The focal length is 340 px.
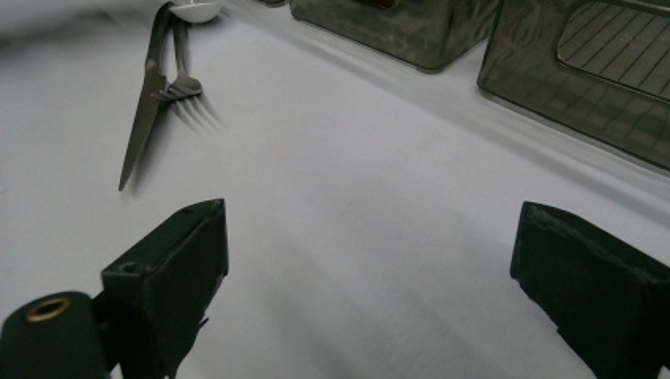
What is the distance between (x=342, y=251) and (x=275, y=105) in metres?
0.113

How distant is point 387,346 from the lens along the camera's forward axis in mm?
118

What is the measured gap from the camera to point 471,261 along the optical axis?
0.136 meters

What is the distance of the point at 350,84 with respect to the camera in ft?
0.727

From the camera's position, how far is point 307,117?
20.3 centimetres

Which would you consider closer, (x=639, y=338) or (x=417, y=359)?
(x=639, y=338)

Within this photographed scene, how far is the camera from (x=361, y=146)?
0.184 meters

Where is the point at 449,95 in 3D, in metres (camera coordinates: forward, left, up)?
(0.206, -0.069, 0.057)

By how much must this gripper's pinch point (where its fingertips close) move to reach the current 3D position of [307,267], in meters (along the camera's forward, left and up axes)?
(0.028, 0.020, -0.025)

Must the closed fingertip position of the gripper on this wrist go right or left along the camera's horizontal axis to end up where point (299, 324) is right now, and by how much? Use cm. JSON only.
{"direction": "left", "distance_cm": 2.2}

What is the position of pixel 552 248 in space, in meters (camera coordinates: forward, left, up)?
(0.075, -0.048, -0.013)

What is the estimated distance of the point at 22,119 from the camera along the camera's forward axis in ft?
0.745

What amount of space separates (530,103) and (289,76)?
147 millimetres

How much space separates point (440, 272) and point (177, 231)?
100 millimetres

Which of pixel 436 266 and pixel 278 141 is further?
pixel 278 141

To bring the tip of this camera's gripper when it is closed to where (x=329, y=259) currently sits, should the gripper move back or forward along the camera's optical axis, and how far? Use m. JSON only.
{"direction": "forward", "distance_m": 0.030}

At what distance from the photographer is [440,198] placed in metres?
0.158

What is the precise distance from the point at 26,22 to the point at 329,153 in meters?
0.362

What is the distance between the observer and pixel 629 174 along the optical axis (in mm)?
158

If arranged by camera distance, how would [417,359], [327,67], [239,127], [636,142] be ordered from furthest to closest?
1. [327,67]
2. [239,127]
3. [636,142]
4. [417,359]

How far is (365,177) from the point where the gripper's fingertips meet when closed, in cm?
5.9

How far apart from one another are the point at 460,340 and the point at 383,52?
194 millimetres

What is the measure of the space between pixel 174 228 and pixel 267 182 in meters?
0.099

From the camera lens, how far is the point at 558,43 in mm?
158

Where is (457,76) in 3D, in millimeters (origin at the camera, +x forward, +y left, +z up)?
(218, -78, 72)

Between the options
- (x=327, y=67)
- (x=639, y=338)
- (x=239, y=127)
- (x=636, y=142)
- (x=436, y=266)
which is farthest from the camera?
(x=327, y=67)

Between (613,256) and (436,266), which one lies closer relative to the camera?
(613,256)
